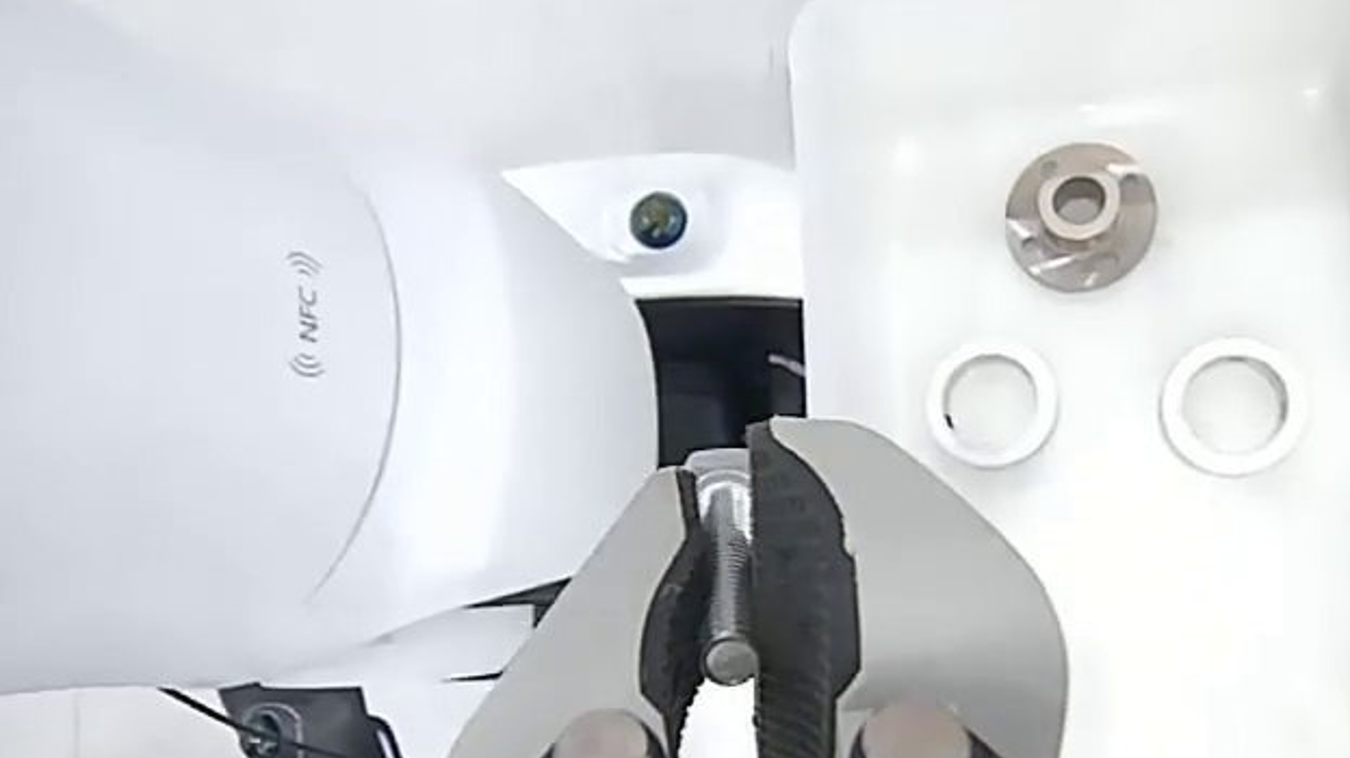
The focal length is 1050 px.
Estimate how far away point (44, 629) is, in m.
0.272
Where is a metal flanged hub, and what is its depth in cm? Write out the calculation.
Position in the image: (1078, 206)
Endpoints: (1006, 218), (1156, 218)
Size in the image = 1156 - 1006 = 150 px
Physical size ≈ 5.6 cm
Distance = focal length · physical size / size in the image = 1050 · 5.6 / 150 = 39.2 cm
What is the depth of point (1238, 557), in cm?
37.8
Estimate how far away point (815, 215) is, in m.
0.430
